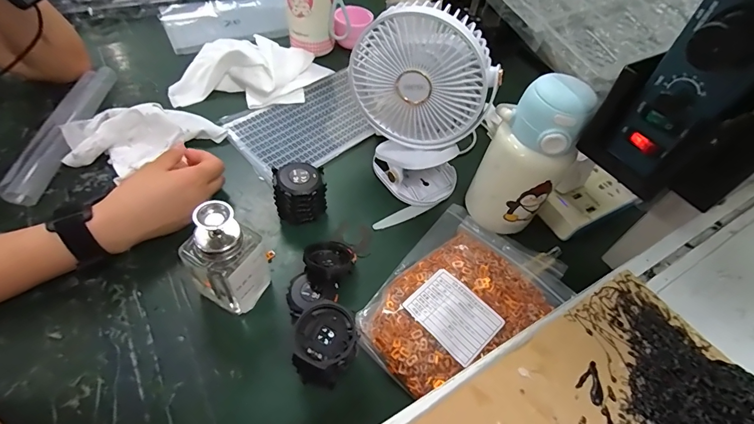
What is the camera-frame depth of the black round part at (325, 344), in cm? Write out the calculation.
Opposite edges: (328, 300), (328, 389)
Real size parallel to the image plane: about 7.5 cm
Size in pixels = 389 - 300 = 89 px
Focal length: about 390 px
Depth = focal length * real size / size in pixels = 390 * 7.5 / 89 = 32.9 cm
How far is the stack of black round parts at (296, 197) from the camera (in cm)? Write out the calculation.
Opposite edges: (299, 162), (299, 224)
Real size parallel to the image plane: about 7.0 cm
Size in pixels = 224 - 162 = 62 px
Depth = focal length * real size / size in pixels = 390 * 7.0 / 62 = 44.0 cm
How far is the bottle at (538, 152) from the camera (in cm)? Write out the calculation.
Opposite edges: (560, 73), (495, 233)
Real size parallel to the image plane: about 18.1 cm
Size in pixels = sqrt((560 - 495)^2 + (233 - 73)^2) = 173 px
Depth = focal length * real size / size in pixels = 390 * 18.1 / 173 = 40.8 cm
